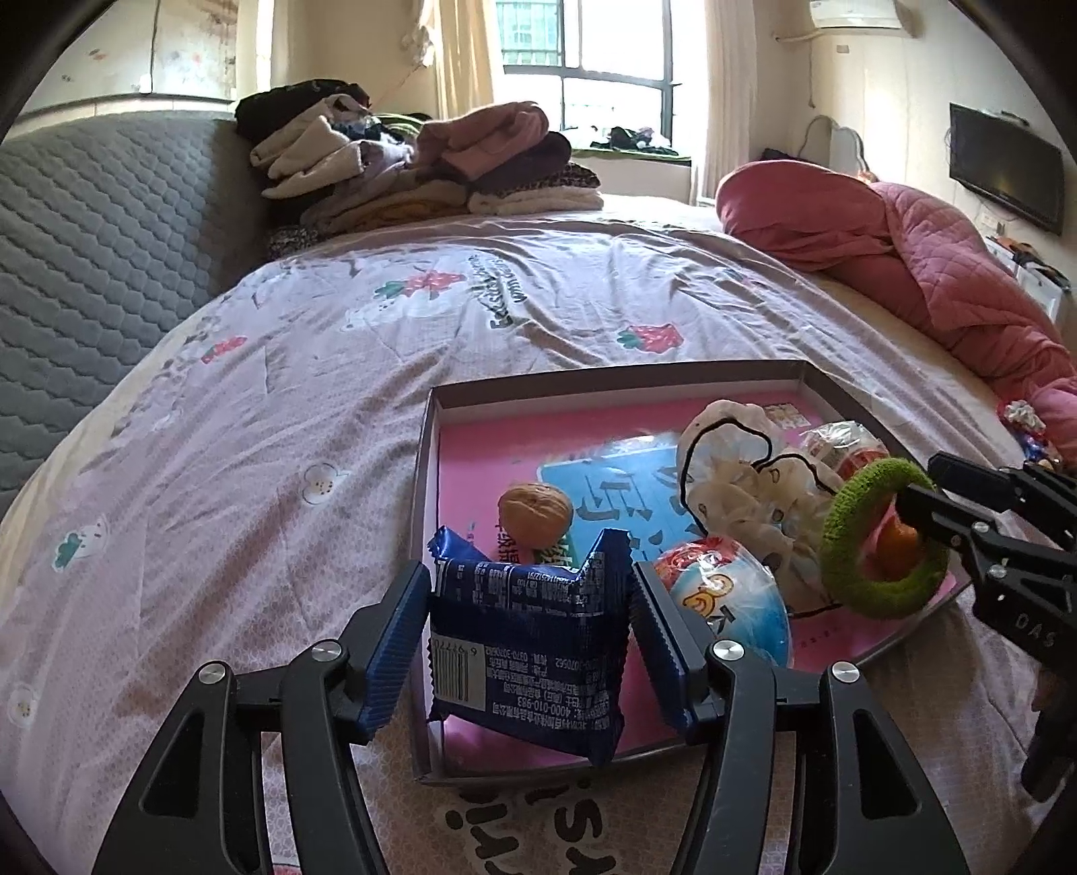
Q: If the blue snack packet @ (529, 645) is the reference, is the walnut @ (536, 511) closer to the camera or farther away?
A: farther
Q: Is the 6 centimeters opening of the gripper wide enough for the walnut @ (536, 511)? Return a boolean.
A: True
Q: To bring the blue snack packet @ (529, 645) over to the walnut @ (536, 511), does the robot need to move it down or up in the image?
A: up
